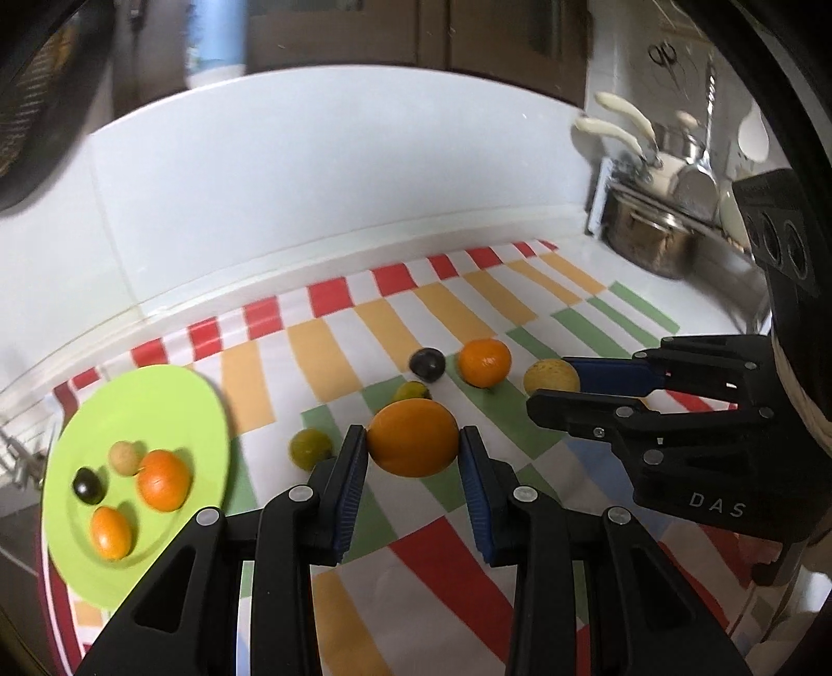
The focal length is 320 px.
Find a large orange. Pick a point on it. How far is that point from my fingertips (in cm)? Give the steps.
Where the fingertips would meet: pixel (412, 436), depth: about 13.1 cm
Large orange: pixel (414, 438), depth: about 10.9 cm
Forward = object depth - fingertip depth = 10.9 - 13.1 = -2.2 cm
Right of the fingertips: about 0.1 cm
Down from the fingertips: about -0.5 cm
Straight-line distance = sqrt(forward^2 + right^2 + down^2) = sqrt((-2.2)^2 + 0.1^2 + (-0.5)^2) = 2.3 cm
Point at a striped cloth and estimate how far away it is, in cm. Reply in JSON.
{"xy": [359, 588], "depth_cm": 13.3}
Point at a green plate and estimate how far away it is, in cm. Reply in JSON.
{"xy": [172, 395], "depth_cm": 20.7}
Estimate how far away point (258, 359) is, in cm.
26.1
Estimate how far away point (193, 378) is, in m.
0.214
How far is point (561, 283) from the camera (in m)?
0.370
